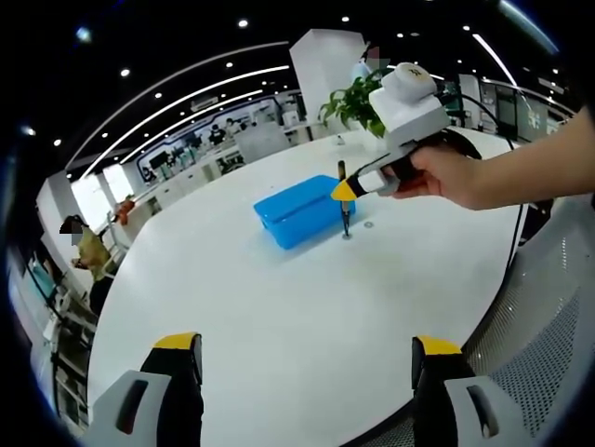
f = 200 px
I'd like to know the distance between point x=202, y=114 and the tweezers near x=345, y=219. Use mm. Number only.
=> 5674
How far back from the lens is point x=287, y=226? Use mm. Number only.
=> 302
Report the point-to-point distance between point x=351, y=102 and point x=287, y=226. Use mm. Number only.
=> 595
The tweezers near x=345, y=219 is it farther from camera than point x=351, y=102? True or false?
=> False.
Compute the norm of the vector from point x=304, y=126 to point x=306, y=135. Use mm. Number only.
=> 895
